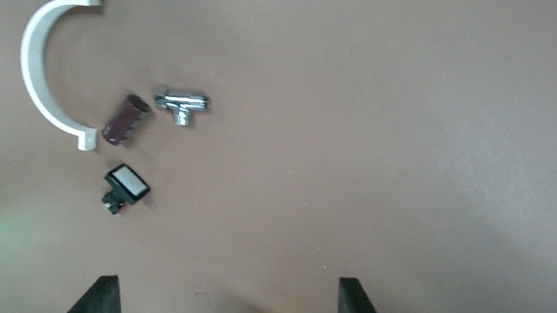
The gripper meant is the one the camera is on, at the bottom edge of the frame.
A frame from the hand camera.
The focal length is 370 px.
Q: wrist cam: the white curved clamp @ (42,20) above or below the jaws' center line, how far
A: 19.9 cm up
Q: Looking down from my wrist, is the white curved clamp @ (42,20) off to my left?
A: Yes
